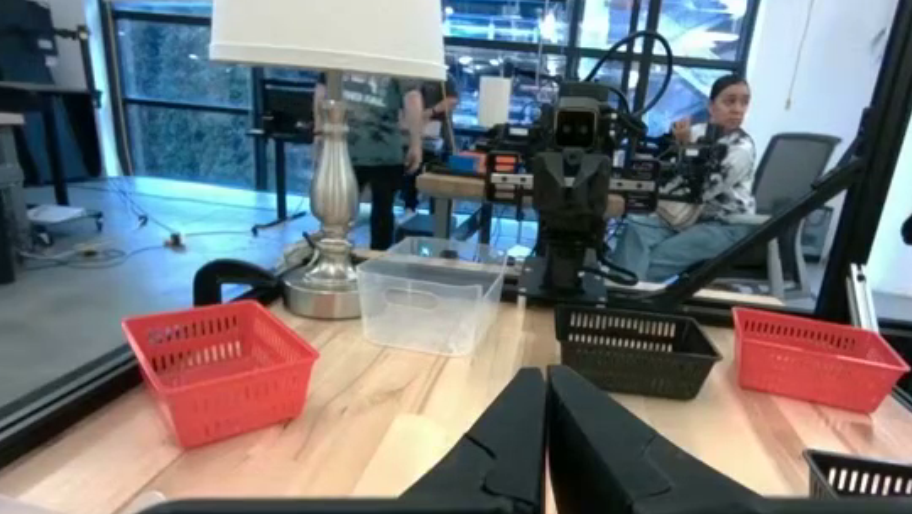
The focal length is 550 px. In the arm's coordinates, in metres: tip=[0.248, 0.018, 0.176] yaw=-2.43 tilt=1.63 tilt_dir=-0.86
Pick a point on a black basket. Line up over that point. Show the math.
Black basket: pixel (642, 352)
Going straight down, the gripper lands: below the picture
Gap right in the picture ≈ 0.145 m
Gap up in the picture ≈ 0.379 m
Picture right, in the arm's axes = (cos(yaw), sin(yaw)) = (cos(-2.43), sin(-2.43)) = (-0.757, -0.653)
Picture up, in the arm's axes = (-sin(yaw), cos(yaw)) = (0.653, -0.757)
Move = gap right * picture right + gap up * picture up = 0.145 * (-0.757, -0.653) + 0.379 * (0.653, -0.757) = (0.138, -0.382) m
New position = tip + move = (0.248, 0.018) + (0.138, -0.382) = (0.386, -0.364) m
Length of the move = sqrt(0.138^2 + (-0.382)^2) = 0.406 m
Already lined up (within 0.02 m)? 0.406 >= 0.02, so no
